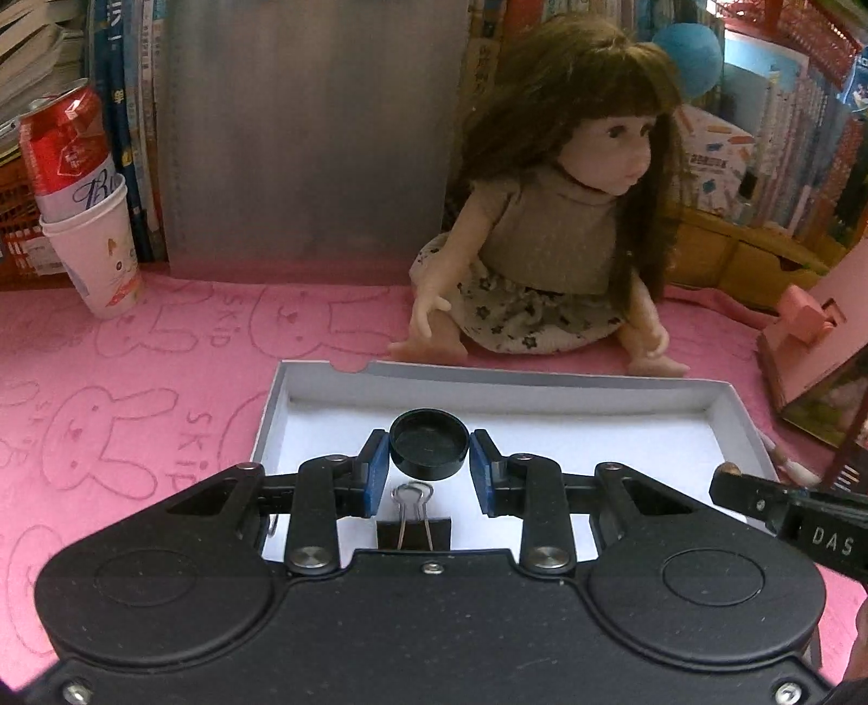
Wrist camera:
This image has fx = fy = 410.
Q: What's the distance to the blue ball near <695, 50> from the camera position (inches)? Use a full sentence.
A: The distance from the camera to the blue ball near <695, 50> is 8.6 inches.
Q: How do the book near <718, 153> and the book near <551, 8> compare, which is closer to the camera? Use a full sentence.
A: Weighing the book near <718, 153> against the book near <551, 8> for camera distance, the nearer is the book near <551, 8>.
